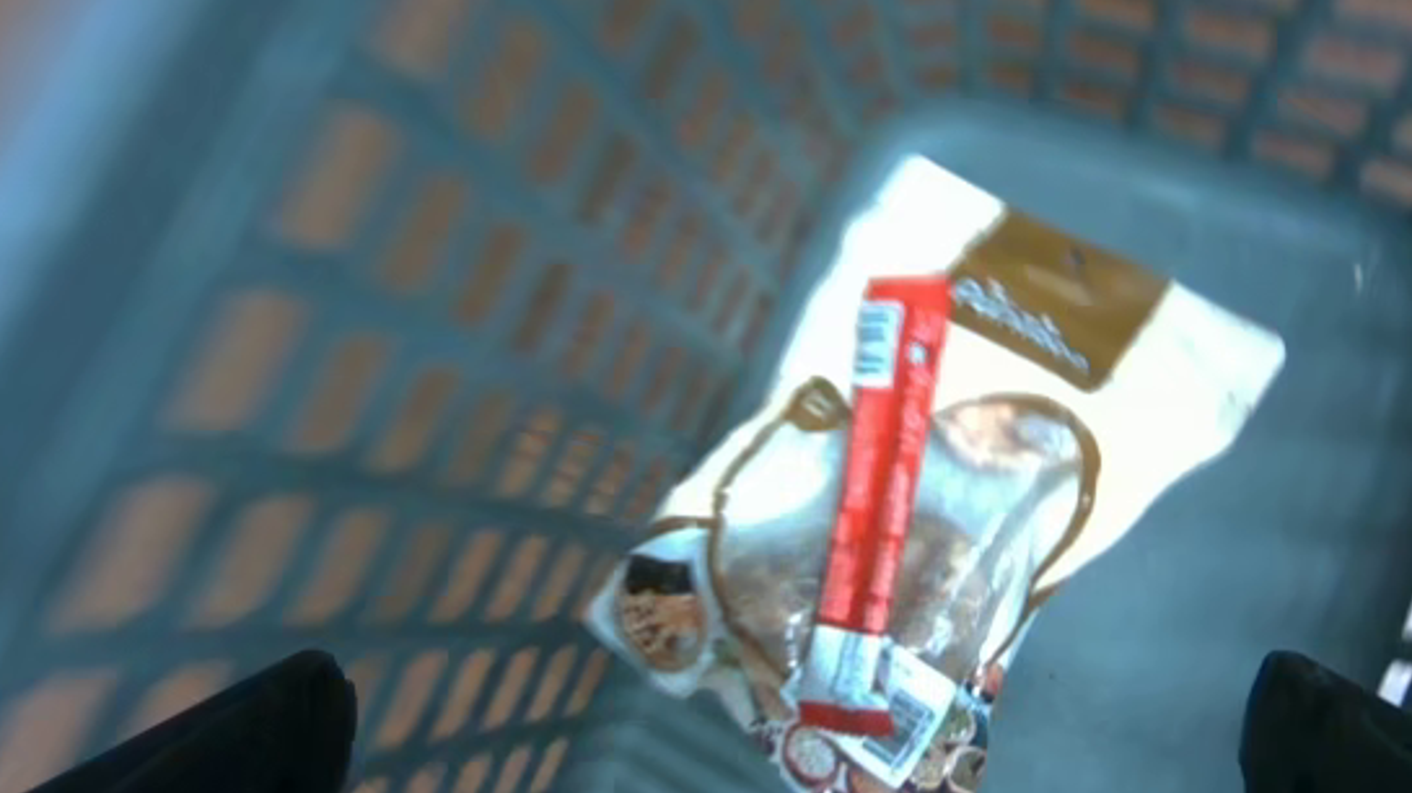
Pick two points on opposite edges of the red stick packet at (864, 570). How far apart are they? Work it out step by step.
Real span ≈ 15.9 cm
Opposite edges: (842, 732), (904, 278)
Span in the image = √((904 − 842)² + (732 − 278)²) = 458 px
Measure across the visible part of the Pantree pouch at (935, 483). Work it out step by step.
Real span ≈ 21.0 cm
Opposite edges: (757, 740), (1099, 249)
Span in the image = √((1099 − 757)² + (740 − 249)²) = 598 px
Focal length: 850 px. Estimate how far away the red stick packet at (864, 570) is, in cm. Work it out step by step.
Distance from the camera = focal length × real span ÷ span in the image = 850 × 15.9 ÷ 458 = 29.5 cm
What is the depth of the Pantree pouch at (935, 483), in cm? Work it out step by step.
Distance from the camera = focal length × real span ÷ span in the image = 850 × 21.0 ÷ 598 = 29.8 cm
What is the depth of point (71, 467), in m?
0.14
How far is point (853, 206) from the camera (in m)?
0.33
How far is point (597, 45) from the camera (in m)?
0.20
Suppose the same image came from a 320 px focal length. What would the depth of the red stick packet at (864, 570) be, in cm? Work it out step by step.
Distance from the camera = focal length × real span ÷ span in the image = 320 × 15.9 ÷ 458 = 11.1 cm
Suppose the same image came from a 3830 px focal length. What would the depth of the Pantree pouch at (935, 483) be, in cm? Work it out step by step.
Distance from the camera = focal length × real span ÷ span in the image = 3830 × 21.0 ÷ 598 = 134.5 cm
